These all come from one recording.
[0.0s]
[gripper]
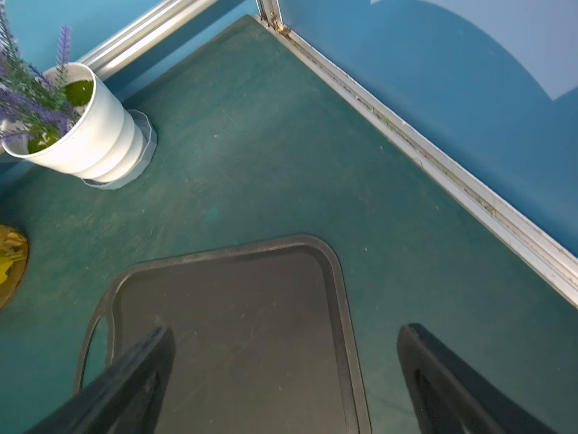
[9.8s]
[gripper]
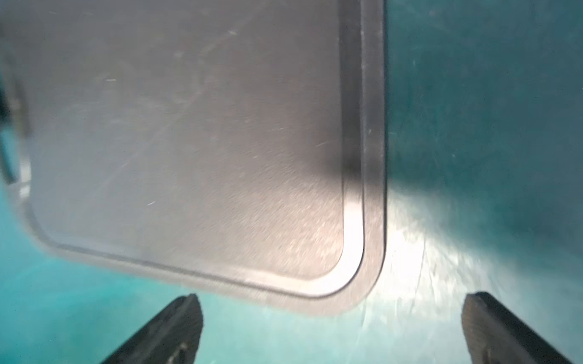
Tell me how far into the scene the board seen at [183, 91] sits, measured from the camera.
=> Roughly 17.0 centimetres.
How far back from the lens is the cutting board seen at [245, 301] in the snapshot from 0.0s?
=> Roughly 28.0 centimetres.
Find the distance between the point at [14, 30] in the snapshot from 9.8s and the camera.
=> Roughly 22.2 centimetres.
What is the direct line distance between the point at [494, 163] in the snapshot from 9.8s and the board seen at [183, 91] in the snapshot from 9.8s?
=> Roughly 16.5 centimetres.
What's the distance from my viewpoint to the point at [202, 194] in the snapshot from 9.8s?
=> Roughly 18.0 centimetres.
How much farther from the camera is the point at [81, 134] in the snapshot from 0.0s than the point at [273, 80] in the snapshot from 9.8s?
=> 13.0 centimetres.
